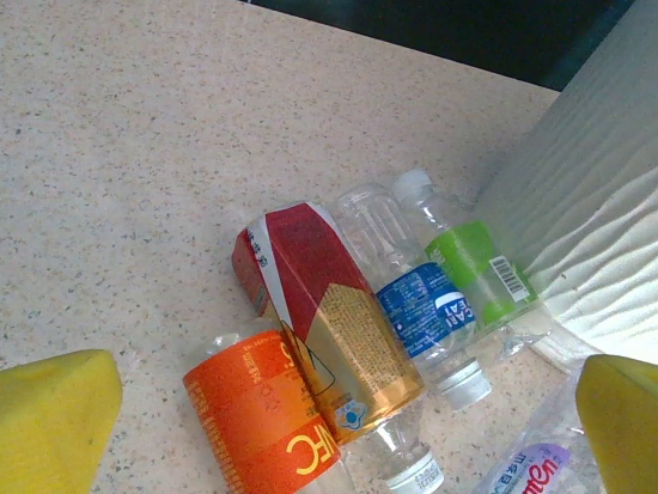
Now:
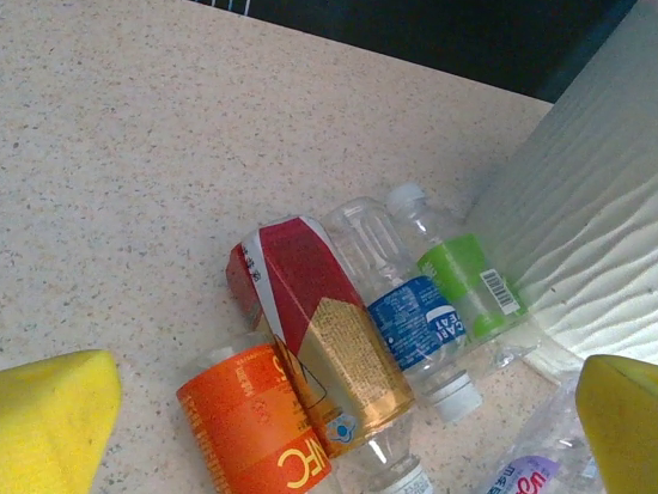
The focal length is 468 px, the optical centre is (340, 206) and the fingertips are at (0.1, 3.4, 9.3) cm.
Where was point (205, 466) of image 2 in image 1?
[212, 453]
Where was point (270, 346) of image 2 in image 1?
[278, 332]
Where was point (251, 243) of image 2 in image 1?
[258, 229]
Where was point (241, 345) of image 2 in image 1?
[247, 331]
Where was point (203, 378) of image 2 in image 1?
[210, 364]
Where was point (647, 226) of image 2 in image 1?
out of view
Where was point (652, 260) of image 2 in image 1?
out of view
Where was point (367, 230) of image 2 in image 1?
[375, 216]
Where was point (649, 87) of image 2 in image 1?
out of view
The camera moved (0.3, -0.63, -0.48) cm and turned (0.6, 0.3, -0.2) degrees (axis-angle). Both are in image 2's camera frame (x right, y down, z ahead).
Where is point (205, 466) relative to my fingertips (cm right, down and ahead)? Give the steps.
Match in image 1: (212, 453)
Lens distortion: small
Without the rotation = (212, 453) rotated by (-0.6, -0.3, 0.2) degrees = (208, 459)
Shift in y = 459 - 466 = -7 px, too small to triangulate
Depth by eye: about 26.7 cm
Right of the camera: about -7.8 cm
Down from the camera: about 15.0 cm
From the fingertips = (right, down, depth) - fingertips = (-7.8, 15.0, 26.7) - (0.1, 3.4, 9.3) = (-7.9, 11.6, 17.4) cm
Between the fingers? no
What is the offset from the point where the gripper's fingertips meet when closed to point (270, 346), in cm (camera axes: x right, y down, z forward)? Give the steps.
Match in image 1: (278, 332)
Lens distortion: small
Without the rotation = (278, 332) rotated by (-0.6, -0.3, 0.2) degrees = (275, 337)
Shift in y = 337 - 346 = -9 px, too small to triangulate
Depth by eye: about 27.2 cm
Right of the camera = (x - centre x) * depth / focal length = (270 - 340) * 27.2 / 468 = -4.1 cm
Down from the camera = (y - centre y) * depth / focal length = (346 - 206) * 27.2 / 468 = 8.1 cm
From the fingertips = (right, down, depth) - fingertips = (-4.1, 8.1, 27.2) - (0.1, 3.4, 9.3) = (-4.2, 4.7, 17.9) cm
Between the fingers? no
